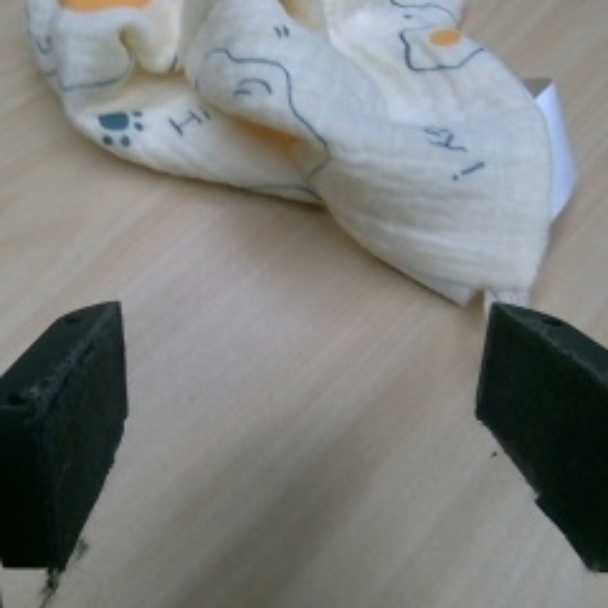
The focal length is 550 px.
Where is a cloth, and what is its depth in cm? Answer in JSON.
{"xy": [325, 102], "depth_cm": 14.0}
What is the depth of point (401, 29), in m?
0.19
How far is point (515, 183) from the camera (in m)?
0.15
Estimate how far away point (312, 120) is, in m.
0.14
